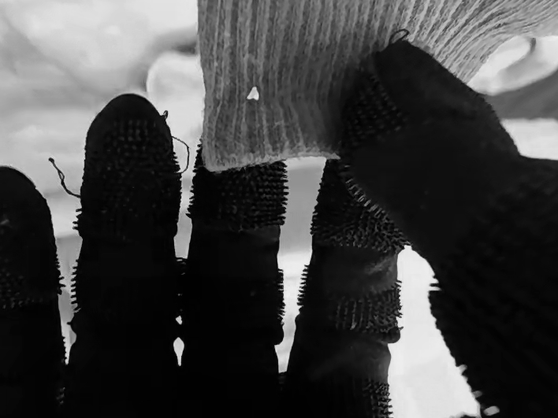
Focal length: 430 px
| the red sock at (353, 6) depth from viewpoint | 9.0 centimeters. |
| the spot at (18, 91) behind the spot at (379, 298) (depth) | 9.0 centimeters. |
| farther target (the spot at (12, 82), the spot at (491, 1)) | The spot at (12, 82). |
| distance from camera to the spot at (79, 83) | 19.1 centimeters. |
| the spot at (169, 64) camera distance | 17.4 centimeters. |
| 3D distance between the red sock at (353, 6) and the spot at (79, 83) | 14.9 centimeters. |
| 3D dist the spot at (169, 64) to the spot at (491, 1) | 11.8 centimeters. |
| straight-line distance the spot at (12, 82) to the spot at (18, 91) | 1.2 centimeters. |
